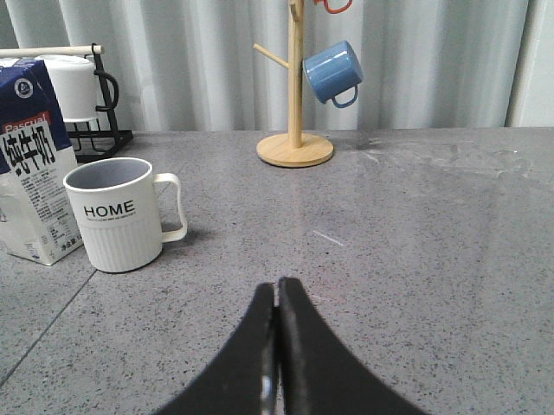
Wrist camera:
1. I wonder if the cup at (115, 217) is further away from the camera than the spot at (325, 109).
Nope
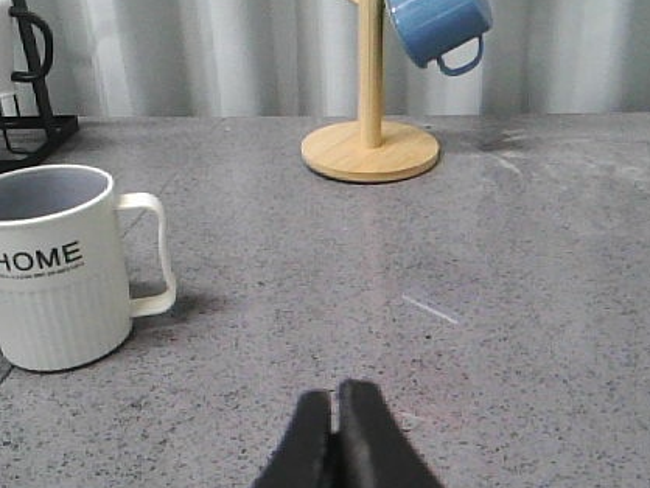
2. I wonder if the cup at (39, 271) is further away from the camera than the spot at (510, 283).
Nope
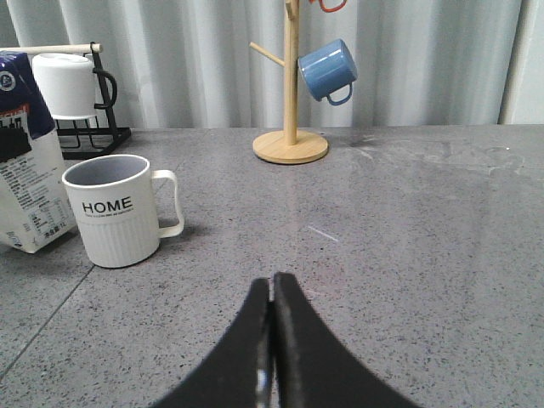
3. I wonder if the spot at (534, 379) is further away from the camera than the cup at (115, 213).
Nope
